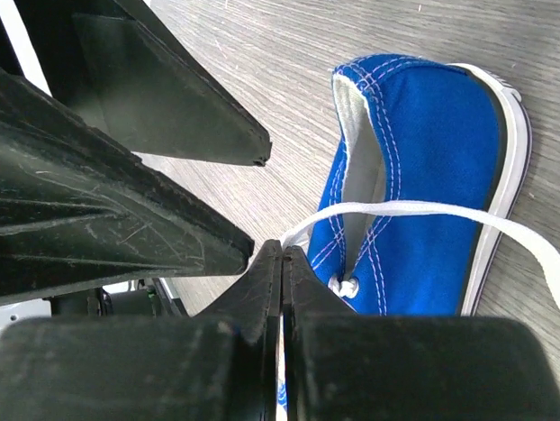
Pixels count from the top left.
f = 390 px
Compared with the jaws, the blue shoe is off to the right.
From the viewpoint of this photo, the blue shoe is 13.9 centimetres away.
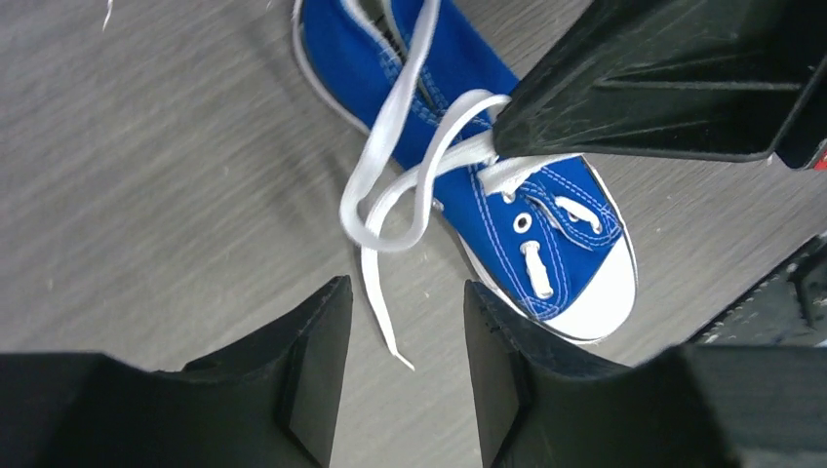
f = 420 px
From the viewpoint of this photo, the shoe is 15.5 centimetres away.
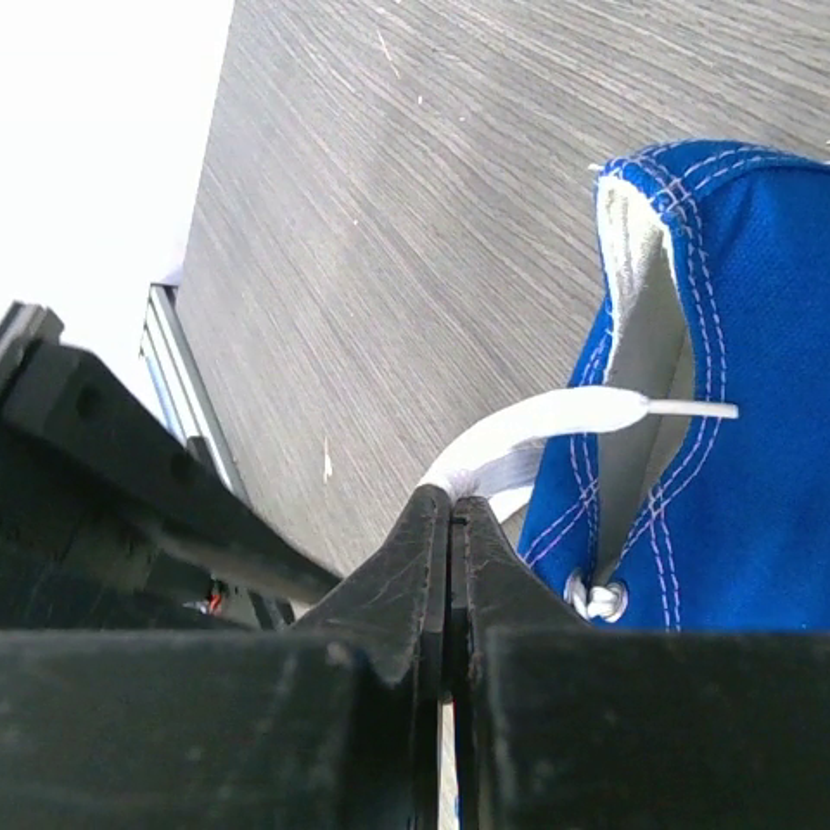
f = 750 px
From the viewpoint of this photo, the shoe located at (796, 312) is 13.3 centimetres away.
